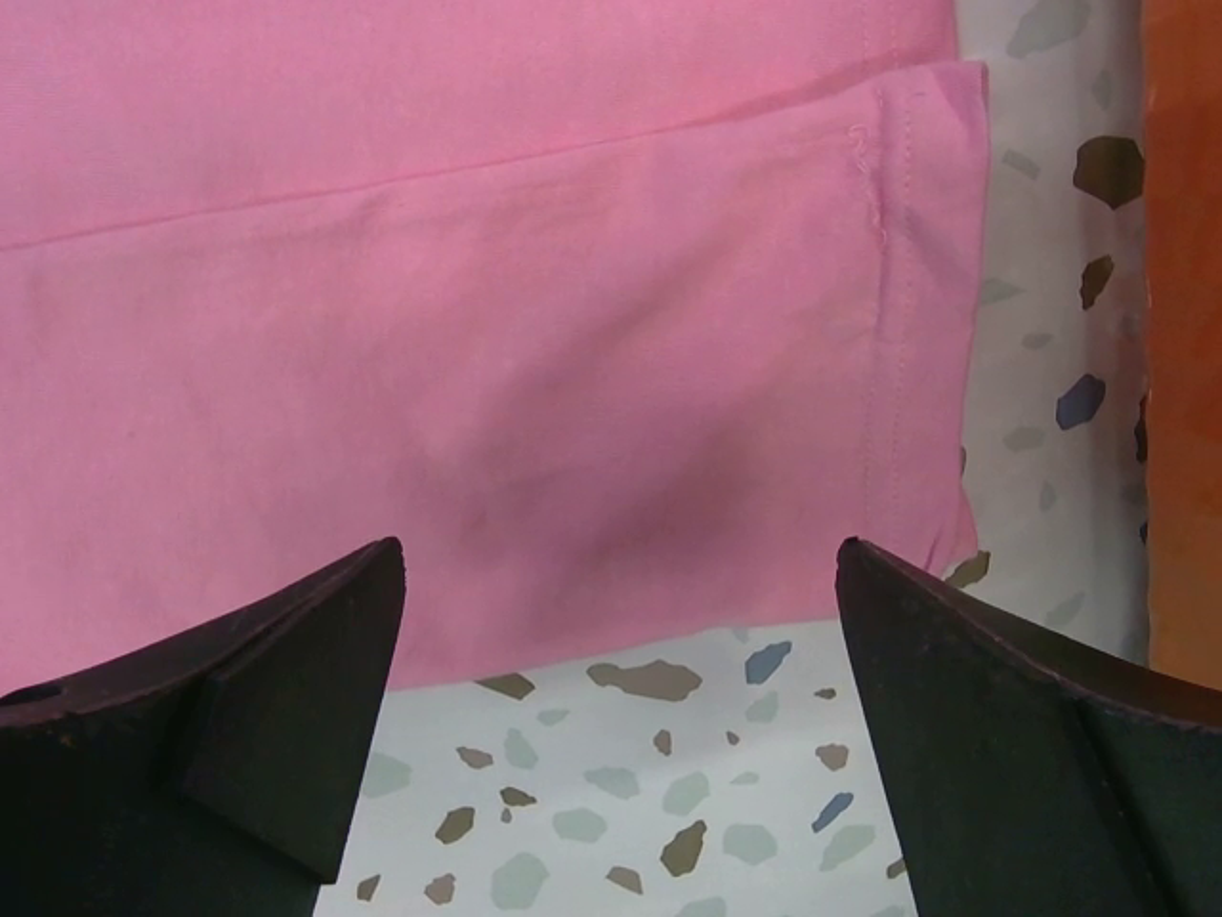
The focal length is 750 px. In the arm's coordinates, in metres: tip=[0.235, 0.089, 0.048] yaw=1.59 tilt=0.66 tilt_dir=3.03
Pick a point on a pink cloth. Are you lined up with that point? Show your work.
Pink cloth: at (621, 377)
Where the gripper would land if lowered vertically: (604, 504)
Gap right in the picture ≈ 0.004 m
Gap up in the picture ≈ 0.032 m
Picture right, in the arm's axes = (cos(yaw), sin(yaw)) = (cos(1.59), sin(1.59)) = (-0.019, 1.000)
Picture up, in the arm's axes = (-sin(yaw), cos(yaw)) = (-1.000, -0.019)
Move = gap right × picture right + gap up × picture up = 0.004 × (-0.019, 1.000) + 0.032 × (-1.000, -0.019) = (-0.032, 0.003) m
New position = tip + move = (0.235, 0.089) + (-0.032, 0.003) = (0.203, 0.092) m
Distance to move = √((-0.032)² + 0.003²) = 0.032 m
Lined up (within 0.02 m)? 0.032 ≥ 0.02, so no
